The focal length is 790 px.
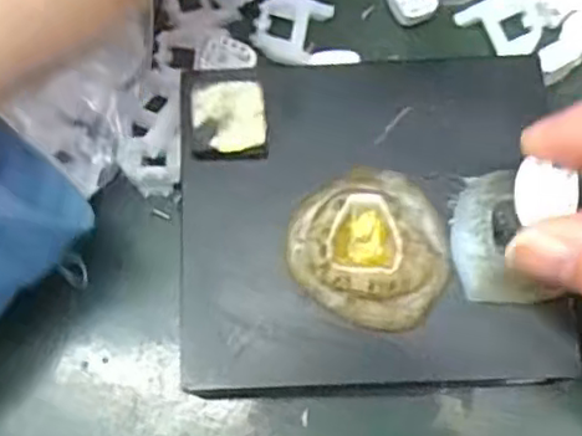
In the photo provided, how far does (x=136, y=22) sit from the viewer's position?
0.235 m

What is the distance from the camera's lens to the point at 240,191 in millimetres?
218

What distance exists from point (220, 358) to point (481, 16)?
133mm

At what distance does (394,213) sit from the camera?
202 millimetres

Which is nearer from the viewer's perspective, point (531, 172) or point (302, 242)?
point (531, 172)

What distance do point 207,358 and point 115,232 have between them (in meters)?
0.054

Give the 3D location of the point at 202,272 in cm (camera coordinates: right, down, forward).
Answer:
(-2.4, 1.5, 21.4)

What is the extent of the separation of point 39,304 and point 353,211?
9.4cm

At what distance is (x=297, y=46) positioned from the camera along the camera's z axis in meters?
0.246

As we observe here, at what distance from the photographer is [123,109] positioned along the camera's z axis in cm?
24.0

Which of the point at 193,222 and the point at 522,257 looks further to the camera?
the point at 193,222

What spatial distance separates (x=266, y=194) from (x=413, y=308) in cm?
5.1

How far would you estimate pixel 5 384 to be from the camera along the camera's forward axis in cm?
22.9

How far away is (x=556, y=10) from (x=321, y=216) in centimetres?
10.3

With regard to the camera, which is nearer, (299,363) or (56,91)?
(299,363)

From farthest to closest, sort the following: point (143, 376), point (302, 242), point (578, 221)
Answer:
point (143, 376) → point (302, 242) → point (578, 221)

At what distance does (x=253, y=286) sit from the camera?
0.212 meters

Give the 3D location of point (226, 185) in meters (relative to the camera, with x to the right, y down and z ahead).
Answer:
(-0.018, -0.009, 0.218)

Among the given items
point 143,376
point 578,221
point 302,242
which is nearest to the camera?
point 578,221

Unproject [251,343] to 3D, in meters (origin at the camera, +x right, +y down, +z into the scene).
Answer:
(-0.010, 0.033, 0.207)

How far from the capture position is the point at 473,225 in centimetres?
20.8

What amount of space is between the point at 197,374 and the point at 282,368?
0.074 ft

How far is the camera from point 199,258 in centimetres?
21.5
